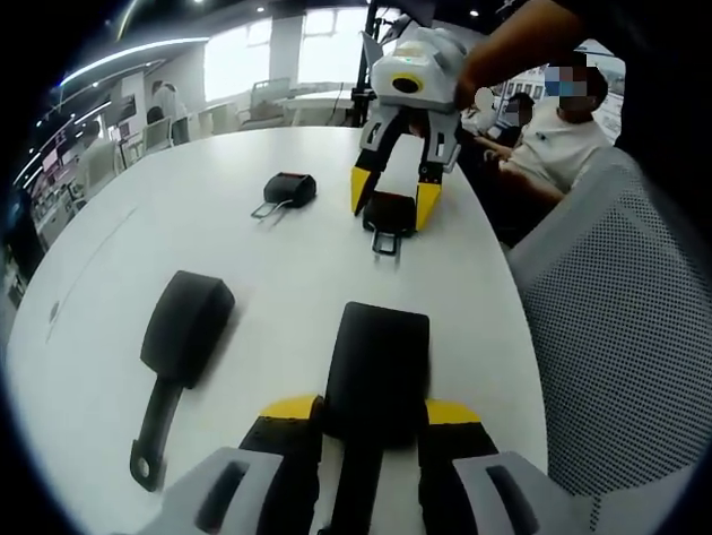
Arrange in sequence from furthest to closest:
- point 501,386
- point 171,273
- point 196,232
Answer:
point 196,232
point 171,273
point 501,386

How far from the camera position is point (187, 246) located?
0.704 ft

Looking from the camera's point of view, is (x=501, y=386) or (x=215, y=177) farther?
(x=215, y=177)

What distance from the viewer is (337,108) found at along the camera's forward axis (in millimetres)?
1408

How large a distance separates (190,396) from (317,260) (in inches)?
5.69

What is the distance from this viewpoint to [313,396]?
10.1 centimetres

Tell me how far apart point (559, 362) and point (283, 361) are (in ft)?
0.73

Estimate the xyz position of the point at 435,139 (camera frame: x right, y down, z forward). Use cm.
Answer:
(7.7, -12.9, 20.7)

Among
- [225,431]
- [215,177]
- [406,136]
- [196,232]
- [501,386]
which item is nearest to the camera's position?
[225,431]

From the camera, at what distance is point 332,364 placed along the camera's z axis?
11.1 centimetres

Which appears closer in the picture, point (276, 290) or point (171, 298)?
point (171, 298)

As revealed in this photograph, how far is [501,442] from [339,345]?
11.7cm

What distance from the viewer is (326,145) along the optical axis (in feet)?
1.51

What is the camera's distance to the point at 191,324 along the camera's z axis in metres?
0.12

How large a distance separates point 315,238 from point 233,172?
0.26 meters

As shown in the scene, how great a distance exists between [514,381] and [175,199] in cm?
48.0

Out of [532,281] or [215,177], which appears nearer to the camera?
[532,281]

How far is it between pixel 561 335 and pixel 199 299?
0.29 m

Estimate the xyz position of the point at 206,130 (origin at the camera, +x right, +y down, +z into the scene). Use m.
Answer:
(-2.575, -2.414, 3.060)

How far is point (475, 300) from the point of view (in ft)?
0.58

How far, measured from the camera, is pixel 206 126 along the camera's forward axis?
9.833 ft

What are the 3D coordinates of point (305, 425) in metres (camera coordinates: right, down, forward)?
(-0.020, 0.060, 0.076)

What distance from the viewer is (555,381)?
137 mm
